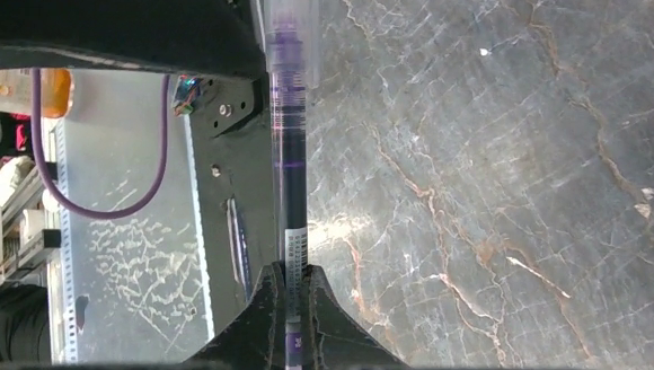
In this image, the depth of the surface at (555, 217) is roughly 9.2 inches.
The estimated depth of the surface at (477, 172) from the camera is 10.4 inches.
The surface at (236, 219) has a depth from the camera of 15.9 inches.
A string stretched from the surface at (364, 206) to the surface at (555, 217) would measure 4.6 inches.
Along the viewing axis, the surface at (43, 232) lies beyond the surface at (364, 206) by 15.1 inches.
